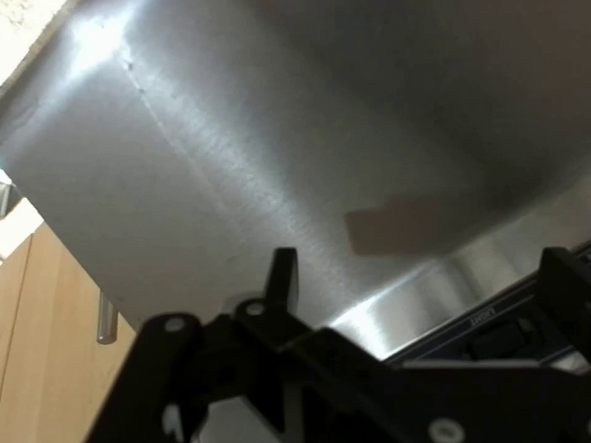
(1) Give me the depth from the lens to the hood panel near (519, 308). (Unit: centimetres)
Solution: 16.3
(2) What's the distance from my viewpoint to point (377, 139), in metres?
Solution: 0.163
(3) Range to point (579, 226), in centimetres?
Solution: 16.1
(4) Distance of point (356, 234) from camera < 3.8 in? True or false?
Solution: False
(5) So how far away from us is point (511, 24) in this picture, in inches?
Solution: 5.5
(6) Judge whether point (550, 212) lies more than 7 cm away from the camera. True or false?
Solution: True
